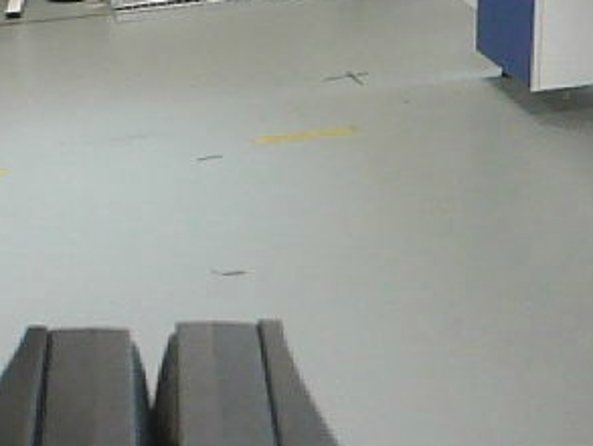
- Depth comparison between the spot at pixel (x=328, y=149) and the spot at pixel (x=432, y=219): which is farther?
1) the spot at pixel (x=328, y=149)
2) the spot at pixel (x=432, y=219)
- 1)
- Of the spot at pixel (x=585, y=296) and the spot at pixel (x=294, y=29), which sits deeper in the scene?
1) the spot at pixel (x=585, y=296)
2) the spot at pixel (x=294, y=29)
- 2)
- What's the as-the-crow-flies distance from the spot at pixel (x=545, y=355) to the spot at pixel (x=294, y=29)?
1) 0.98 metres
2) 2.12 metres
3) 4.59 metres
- 2)
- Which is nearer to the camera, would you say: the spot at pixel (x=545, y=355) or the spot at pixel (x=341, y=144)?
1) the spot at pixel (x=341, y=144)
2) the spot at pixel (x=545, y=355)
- 2)
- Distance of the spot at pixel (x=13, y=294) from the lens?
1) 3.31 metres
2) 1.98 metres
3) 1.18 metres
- 2)
